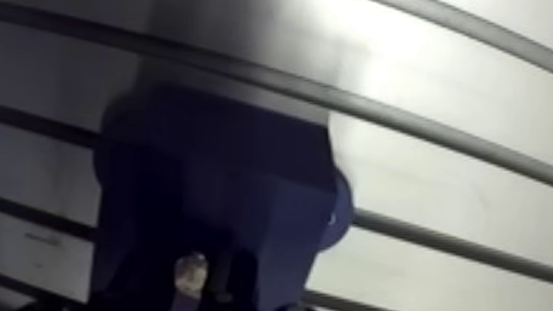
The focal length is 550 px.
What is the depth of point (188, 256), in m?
0.176
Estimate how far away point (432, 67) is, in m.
0.220
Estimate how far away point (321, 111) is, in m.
0.231
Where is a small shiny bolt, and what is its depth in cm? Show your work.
Position in the image: (191, 264)
Opposite edges: (190, 253), (190, 296)
Span in the image = 296 - 253 = 43 px
Actual span ≈ 1.4 cm
Distance from the camera = focal length * actual span / span in the image = 550 * 1.4 / 43 = 17.9 cm
